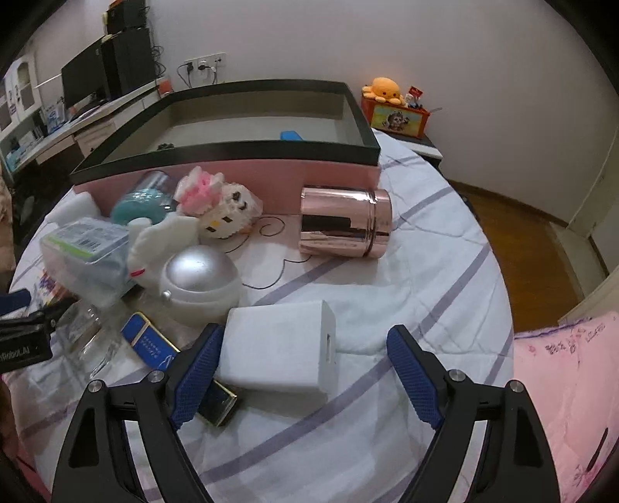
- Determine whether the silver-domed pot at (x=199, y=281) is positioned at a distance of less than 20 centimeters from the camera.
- yes
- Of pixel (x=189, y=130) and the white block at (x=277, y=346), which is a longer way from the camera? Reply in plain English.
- Of pixel (x=189, y=130) and the white block at (x=277, y=346), the camera is farther from pixel (x=189, y=130).
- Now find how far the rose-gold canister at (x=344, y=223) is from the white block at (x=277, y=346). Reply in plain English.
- The white block at (x=277, y=346) and the rose-gold canister at (x=344, y=223) sit about 7.3 centimeters from each other.
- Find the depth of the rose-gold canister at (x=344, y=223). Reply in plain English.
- The estimated depth of the rose-gold canister at (x=344, y=223) from the camera is 12.7 centimeters.
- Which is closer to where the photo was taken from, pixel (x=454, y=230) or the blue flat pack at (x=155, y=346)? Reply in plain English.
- In the depth comparison of pixel (x=454, y=230) and the blue flat pack at (x=155, y=346), the closer one is the blue flat pack at (x=155, y=346).
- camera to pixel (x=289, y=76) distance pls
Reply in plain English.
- Looking through the camera, pixel (x=289, y=76) is about 95.2 centimeters away.
